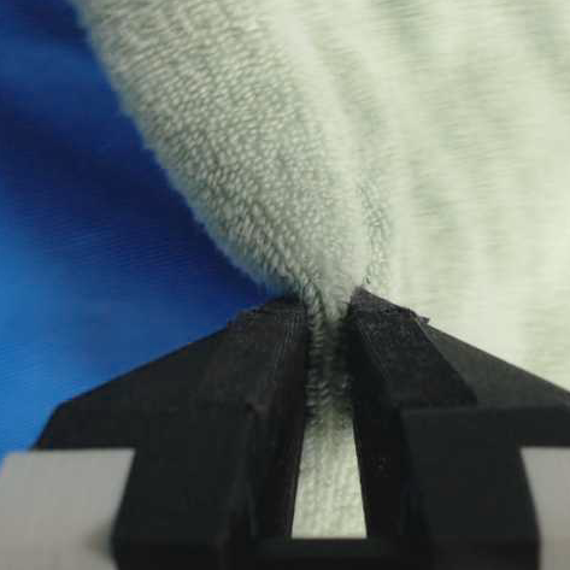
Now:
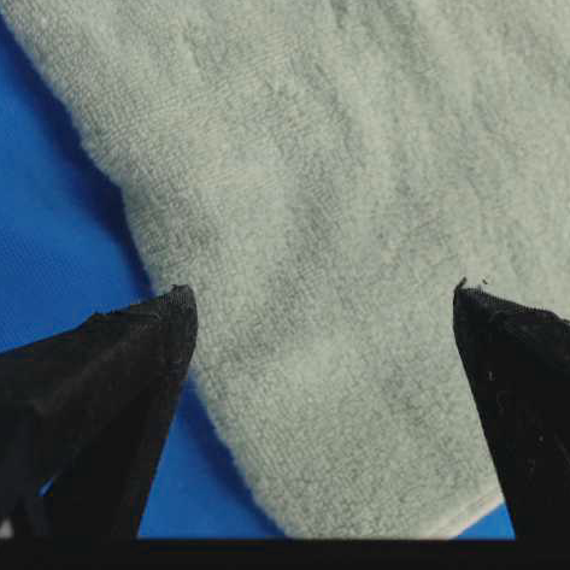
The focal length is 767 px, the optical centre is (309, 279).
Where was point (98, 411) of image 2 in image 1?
on the gripper
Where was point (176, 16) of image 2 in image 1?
out of view
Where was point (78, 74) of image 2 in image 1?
out of view
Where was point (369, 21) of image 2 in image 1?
out of view
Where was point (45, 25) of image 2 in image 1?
out of view
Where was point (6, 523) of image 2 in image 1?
on the gripper
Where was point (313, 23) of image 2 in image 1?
out of view
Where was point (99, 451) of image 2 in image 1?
on the gripper
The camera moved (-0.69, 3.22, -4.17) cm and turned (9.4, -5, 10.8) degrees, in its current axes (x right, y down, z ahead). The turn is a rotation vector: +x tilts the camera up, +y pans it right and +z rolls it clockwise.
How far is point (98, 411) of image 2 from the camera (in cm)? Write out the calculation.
Match in image 1: it moves with the camera, so can't triangulate
Estimated depth ~ 10.4 cm
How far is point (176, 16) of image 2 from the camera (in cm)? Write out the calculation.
Match in image 1: out of view, so can't triangulate
Estimated depth ~ 25.9 cm
